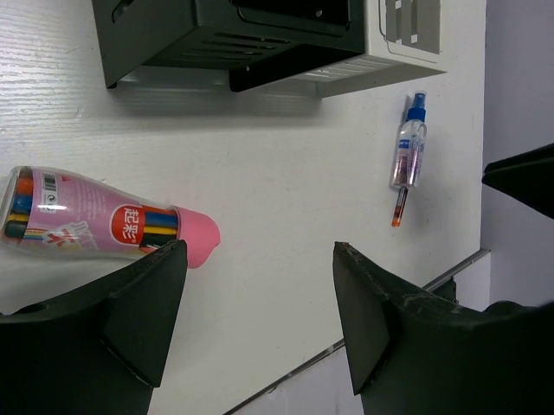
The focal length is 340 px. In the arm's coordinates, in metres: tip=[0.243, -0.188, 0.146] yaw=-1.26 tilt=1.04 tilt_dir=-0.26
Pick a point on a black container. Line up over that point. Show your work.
Black container: pixel (312, 35)
Where the gripper would land: (165, 229)
Offset right in the picture ~ 0.035 m
Offset up in the picture ~ 0.101 m
Picture right, in the arm's axes = (cos(yaw), sin(yaw)) = (cos(-1.26), sin(-1.26)) = (0.306, -0.952)
Picture up, in the arm's axes = (-sin(yaw), cos(yaw)) = (0.952, 0.306)
Move = offset right * picture right + offset up * picture up = 0.035 * (0.306, -0.952) + 0.101 * (0.952, 0.306) = (0.107, -0.002) m
New position = tip + move = (0.243, -0.188) + (0.107, -0.002) = (0.350, -0.190) m
Length of the move = sqrt(0.107**2 + (-0.002)**2) = 0.107 m
Lined up to begin with (within 0.02 m)? 0.107 >= 0.02, so no
